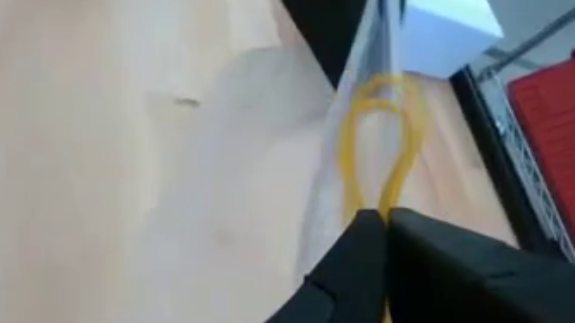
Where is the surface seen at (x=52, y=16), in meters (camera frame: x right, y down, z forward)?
(-0.139, -0.087, 0.336)

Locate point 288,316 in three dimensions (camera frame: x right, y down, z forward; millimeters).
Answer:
(0, 18, 65)

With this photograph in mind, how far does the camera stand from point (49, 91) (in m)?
0.313

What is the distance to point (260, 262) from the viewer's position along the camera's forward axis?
0.342m

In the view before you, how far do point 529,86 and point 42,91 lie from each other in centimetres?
137.5

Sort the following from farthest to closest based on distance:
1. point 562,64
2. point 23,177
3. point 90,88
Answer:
point 562,64, point 90,88, point 23,177

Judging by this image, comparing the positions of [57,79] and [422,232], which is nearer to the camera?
[422,232]

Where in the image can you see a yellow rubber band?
(379,150)

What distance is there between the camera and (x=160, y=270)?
0.994 feet

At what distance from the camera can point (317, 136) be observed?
426 millimetres

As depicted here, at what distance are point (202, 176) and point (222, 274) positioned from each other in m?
0.062

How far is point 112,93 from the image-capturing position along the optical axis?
1.103 feet

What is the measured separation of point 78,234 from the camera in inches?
11.28

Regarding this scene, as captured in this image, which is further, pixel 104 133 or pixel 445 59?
pixel 445 59

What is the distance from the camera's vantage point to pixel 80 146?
0.309 meters

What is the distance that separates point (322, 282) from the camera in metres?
0.073

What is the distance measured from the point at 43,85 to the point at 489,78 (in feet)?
4.525

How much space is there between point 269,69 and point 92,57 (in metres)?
0.137
